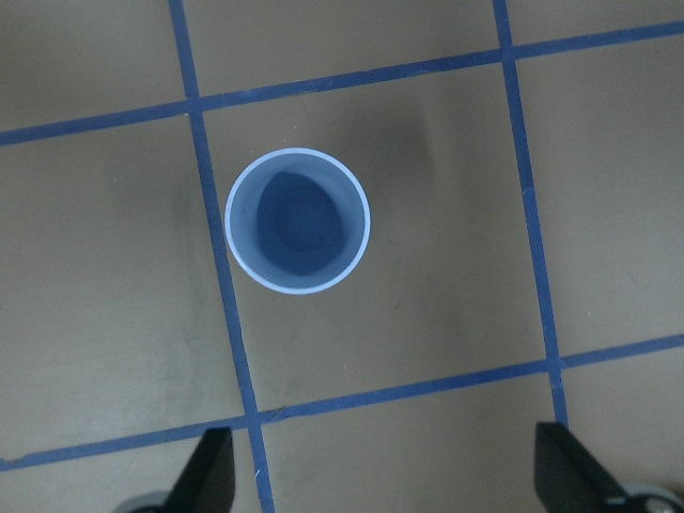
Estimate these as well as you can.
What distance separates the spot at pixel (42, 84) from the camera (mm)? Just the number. 355
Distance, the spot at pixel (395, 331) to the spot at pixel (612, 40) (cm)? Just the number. 27.1
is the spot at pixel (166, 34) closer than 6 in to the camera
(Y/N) N
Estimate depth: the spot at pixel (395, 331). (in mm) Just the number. 377
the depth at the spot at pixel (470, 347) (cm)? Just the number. 38.0
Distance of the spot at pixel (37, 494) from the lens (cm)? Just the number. 37.3
